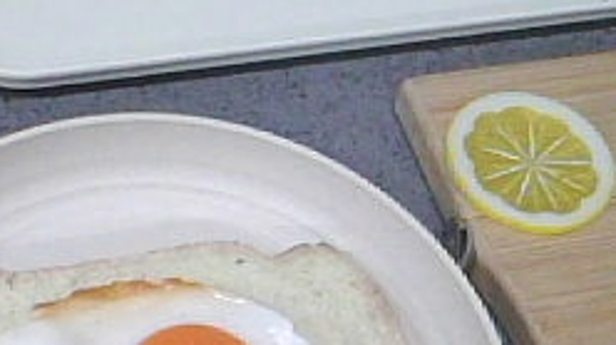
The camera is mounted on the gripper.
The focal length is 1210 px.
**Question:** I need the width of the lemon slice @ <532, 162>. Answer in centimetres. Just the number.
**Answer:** 5.7

